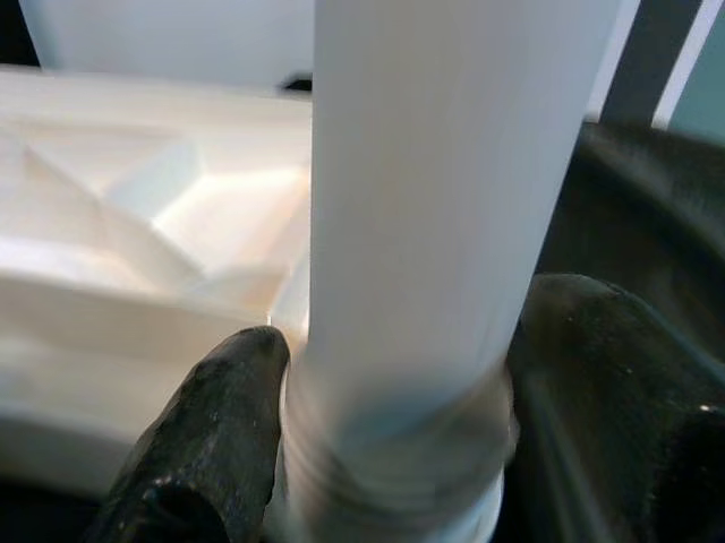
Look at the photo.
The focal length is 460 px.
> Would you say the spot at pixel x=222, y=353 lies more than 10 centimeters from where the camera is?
No
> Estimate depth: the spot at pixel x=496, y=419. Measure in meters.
0.072 meters
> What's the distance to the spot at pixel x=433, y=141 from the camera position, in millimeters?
52 millimeters
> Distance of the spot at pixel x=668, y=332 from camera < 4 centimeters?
No
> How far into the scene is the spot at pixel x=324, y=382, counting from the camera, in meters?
0.071 meters
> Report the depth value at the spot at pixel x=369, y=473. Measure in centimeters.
7.3 centimeters
